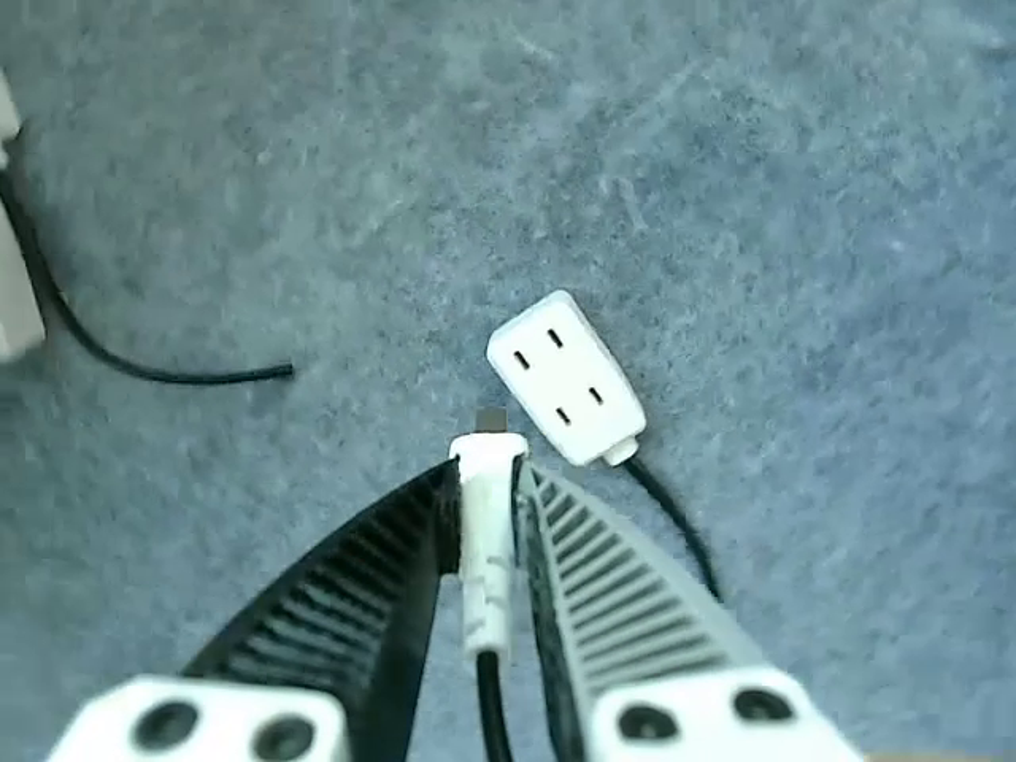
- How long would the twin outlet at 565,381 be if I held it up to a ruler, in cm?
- approximately 5.9 cm
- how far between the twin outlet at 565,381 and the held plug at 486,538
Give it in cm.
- approximately 9.1 cm
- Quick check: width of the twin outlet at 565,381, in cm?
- approximately 3.1 cm
